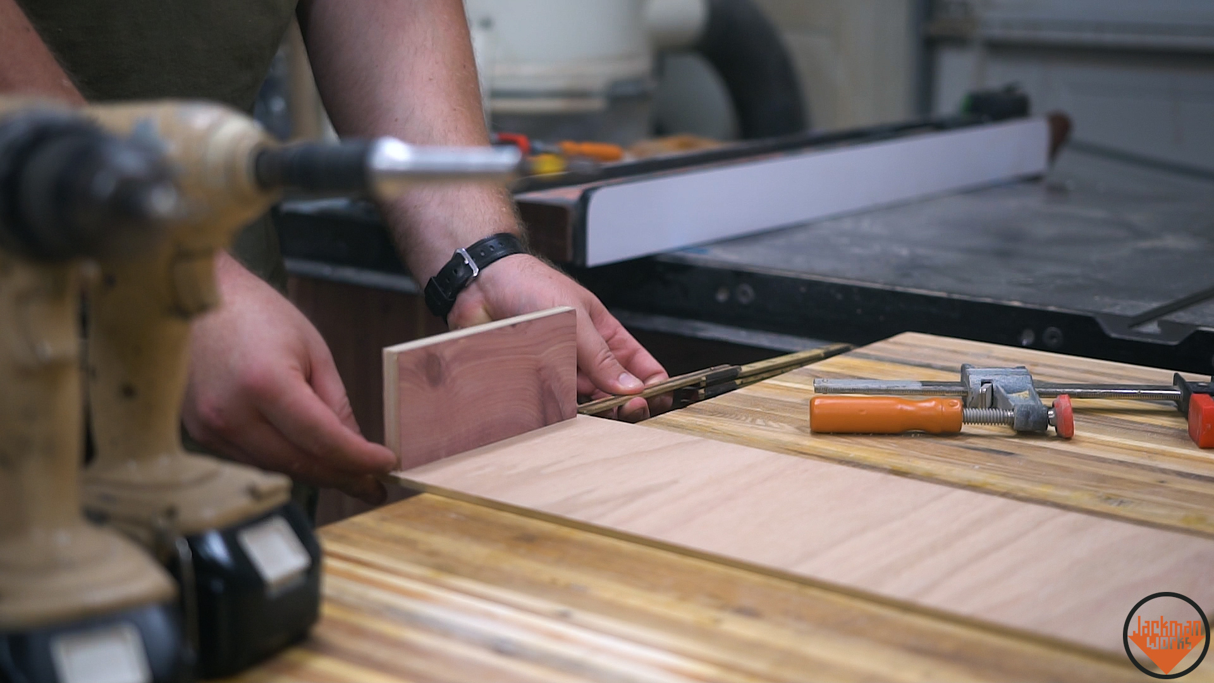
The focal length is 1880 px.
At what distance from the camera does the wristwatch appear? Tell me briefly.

The depth of the wristwatch is 1.165 m.

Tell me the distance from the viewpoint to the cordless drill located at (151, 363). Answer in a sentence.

The camera is separated from the cordless drill located at (151, 363) by 0.754 m.

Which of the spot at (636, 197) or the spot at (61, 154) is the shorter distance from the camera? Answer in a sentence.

In the depth comparison of the spot at (636, 197) and the spot at (61, 154), the closer one is the spot at (61, 154).

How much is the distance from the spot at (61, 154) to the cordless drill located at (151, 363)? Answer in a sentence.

From the spot at (61, 154) to the cordless drill located at (151, 363) it is 0.117 m.

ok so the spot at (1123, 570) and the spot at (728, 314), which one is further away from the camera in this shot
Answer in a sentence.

Comparing the spot at (1123, 570) with the spot at (728, 314), the object at greater depth is the spot at (728, 314).

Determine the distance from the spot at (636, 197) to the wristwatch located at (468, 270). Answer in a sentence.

The distance from the spot at (636, 197) to the wristwatch located at (468, 270) is 0.337 m.

